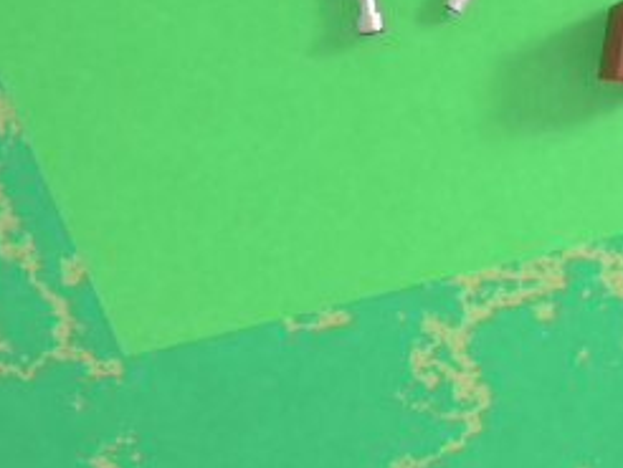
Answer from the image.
> Does point <419, 294> sit beyond the 830 mm mark from the camera?
no
> If I drew a straight line from point <419, 294> to point <464, 110>, how long would it be? No need to be exact. Reply in plain English.
Around 106 mm.
> Does point <221, 87> sit beyond the 290 mm mark from the camera?
yes
> Quick one: depth of point <464, 110>? No need to be exact. Reply in plain English.
About 337 mm from the camera.
> Taking depth into account, what's the distance between point <221, 87> and point <558, 226>? No need to be exact. Reply in plain English.
Roughly 198 mm in a straight line.
> Along the viewing direction, how far away is point <558, 226>? No need to be exact. Reply in plain English.
About 340 mm from the camera.
> Depth of point <302, 418> from the viewer? No need to be exact. Reply in plain English.
It's about 396 mm away.
